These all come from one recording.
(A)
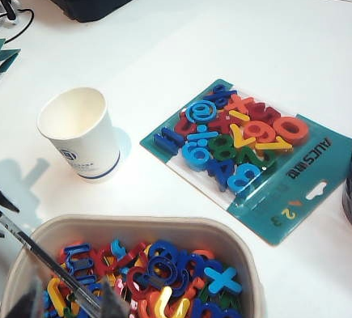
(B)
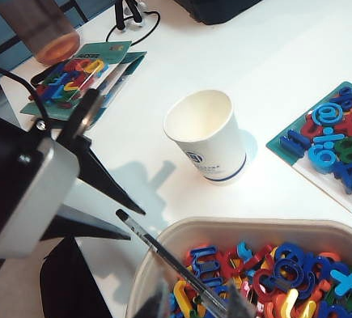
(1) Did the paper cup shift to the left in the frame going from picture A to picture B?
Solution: No
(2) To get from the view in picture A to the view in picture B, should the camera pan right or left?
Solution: Left
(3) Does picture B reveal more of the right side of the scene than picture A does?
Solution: No
